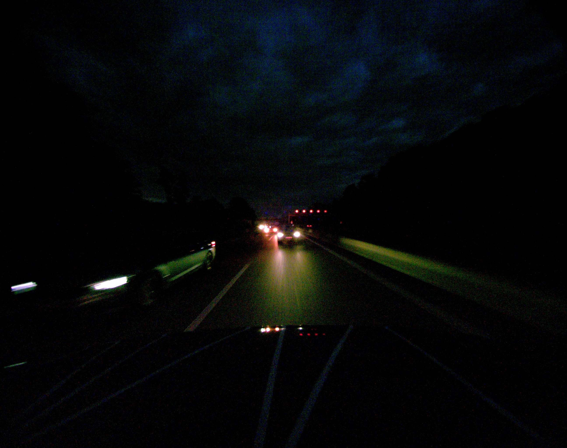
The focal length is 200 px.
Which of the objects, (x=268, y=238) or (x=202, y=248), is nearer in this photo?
(x=202, y=248)

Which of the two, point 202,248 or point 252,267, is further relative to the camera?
point 252,267

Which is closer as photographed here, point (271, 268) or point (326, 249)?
point (271, 268)

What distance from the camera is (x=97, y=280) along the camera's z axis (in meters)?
3.39

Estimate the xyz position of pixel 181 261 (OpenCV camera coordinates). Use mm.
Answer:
(-2583, 880, 5009)

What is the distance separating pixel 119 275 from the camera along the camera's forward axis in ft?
11.6

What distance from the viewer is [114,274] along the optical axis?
3599mm

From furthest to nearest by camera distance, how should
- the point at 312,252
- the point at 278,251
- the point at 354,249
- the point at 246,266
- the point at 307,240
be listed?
the point at 307,240
the point at 278,251
the point at 312,252
the point at 354,249
the point at 246,266

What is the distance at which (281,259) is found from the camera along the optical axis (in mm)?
9370

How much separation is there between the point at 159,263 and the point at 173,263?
0.44 metres

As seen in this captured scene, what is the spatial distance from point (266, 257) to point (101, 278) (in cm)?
681

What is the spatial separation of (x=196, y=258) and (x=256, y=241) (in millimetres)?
14057

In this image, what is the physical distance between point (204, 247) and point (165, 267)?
2353 millimetres

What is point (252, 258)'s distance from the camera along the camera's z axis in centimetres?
978

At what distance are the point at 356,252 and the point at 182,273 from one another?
7.64 meters

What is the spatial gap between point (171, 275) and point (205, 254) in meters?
2.00

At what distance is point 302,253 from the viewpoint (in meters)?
11.0

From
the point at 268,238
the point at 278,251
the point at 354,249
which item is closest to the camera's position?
the point at 354,249

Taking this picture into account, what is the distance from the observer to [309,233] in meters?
26.9

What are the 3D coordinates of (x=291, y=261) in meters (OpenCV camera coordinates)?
(0.28, 1.55, 8.83)

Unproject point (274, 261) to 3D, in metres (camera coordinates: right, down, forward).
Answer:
(-0.47, 1.58, 9.02)

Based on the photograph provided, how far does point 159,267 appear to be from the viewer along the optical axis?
4206 mm

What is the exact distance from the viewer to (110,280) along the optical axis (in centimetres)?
341
